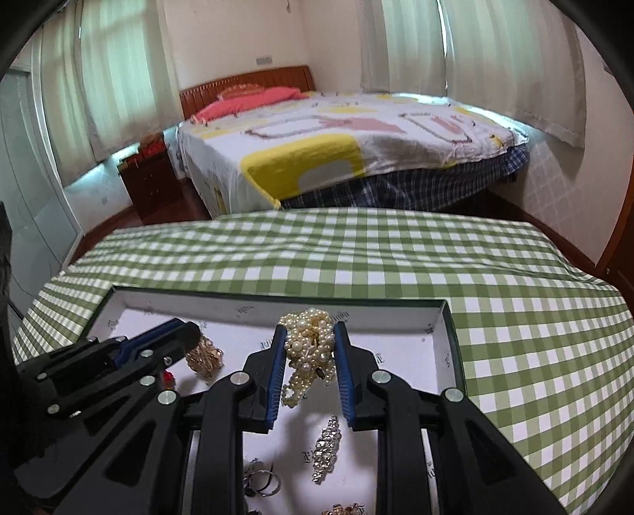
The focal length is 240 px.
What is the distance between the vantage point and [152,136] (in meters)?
1.492

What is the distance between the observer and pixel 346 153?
39.0cm

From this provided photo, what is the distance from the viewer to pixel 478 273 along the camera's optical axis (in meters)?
0.197

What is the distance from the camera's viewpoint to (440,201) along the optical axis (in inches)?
24.96

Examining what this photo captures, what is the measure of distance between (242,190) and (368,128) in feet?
1.017

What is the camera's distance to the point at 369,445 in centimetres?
11.9

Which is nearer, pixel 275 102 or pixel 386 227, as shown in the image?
pixel 386 227

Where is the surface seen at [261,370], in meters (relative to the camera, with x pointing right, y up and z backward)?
(-0.018, -0.037, -0.086)

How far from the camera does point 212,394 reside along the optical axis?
6.8 centimetres

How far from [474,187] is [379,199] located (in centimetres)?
56.2

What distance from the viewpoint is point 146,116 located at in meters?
1.460

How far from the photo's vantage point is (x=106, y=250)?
40.2cm

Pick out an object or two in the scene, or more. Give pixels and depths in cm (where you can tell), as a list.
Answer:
- rhinestone clip (327, 448): 12.0 cm
- gold chain (204, 357)
- green checked tablecloth (515, 317)

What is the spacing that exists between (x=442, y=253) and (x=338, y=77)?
2.399m

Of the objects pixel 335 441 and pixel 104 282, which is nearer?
pixel 335 441

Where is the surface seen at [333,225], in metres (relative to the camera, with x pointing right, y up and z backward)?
(0.034, 0.065, -0.330)

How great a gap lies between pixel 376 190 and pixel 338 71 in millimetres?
2174

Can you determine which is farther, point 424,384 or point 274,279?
point 274,279
